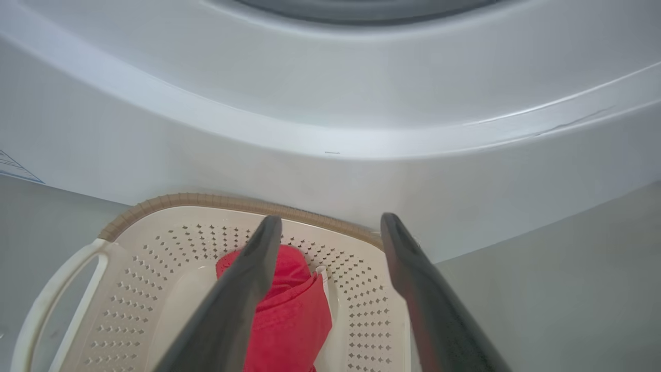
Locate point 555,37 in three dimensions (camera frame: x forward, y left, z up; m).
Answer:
(0.105, -0.099, 0.063)

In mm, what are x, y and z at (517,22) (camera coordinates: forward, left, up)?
(104, -81, 68)

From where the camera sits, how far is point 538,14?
0.099m

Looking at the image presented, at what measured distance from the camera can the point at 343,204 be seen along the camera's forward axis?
23.6cm

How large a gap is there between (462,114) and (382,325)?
20.0cm

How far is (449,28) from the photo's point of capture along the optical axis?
112mm

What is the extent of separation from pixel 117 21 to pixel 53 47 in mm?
53

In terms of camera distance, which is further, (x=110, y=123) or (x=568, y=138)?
(x=110, y=123)

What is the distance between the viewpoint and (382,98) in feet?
0.483

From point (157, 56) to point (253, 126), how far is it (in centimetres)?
6.7

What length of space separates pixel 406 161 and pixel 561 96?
0.282 ft

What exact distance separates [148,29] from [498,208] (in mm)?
269

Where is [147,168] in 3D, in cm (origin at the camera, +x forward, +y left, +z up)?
(22.7, 16.6, 1.2)

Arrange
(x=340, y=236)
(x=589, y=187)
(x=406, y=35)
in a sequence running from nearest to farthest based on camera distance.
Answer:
(x=406, y=35), (x=589, y=187), (x=340, y=236)

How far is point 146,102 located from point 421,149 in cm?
18.5

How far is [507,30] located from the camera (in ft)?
0.351

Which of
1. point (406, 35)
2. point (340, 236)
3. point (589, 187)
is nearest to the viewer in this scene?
point (406, 35)

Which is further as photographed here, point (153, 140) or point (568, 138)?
point (153, 140)

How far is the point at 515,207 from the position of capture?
201mm

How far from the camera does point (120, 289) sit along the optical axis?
8.16 inches

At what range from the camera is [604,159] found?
140mm

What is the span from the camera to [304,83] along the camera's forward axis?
148 millimetres

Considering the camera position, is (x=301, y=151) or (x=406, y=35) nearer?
(x=406, y=35)
